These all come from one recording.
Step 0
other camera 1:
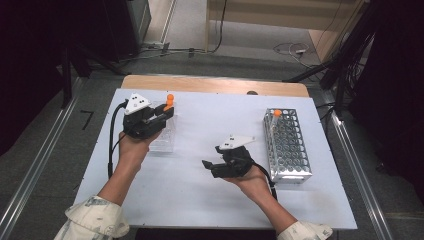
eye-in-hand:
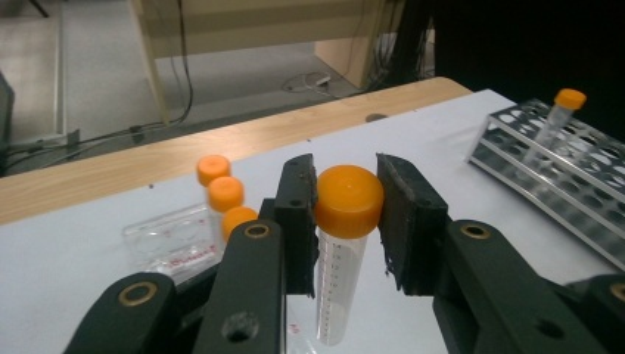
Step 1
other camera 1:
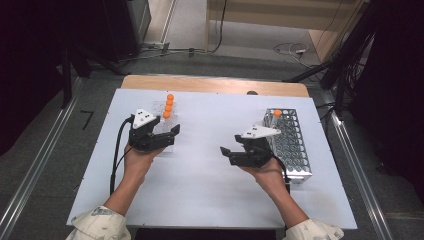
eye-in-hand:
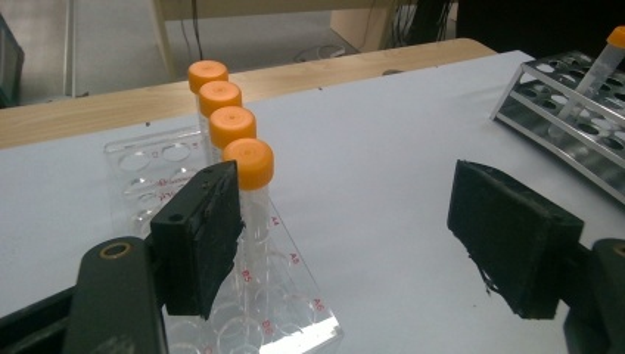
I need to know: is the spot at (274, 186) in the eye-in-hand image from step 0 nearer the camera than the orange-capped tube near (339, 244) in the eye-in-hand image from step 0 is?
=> no
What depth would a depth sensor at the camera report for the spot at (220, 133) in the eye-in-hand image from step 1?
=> That's 14.1 cm.
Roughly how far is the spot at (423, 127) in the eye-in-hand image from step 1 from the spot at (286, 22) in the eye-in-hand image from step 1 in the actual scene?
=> Around 217.8 cm.
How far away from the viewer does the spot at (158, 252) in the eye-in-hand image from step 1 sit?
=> The camera is 6.8 cm from the spot at (158, 252) in the eye-in-hand image from step 1.
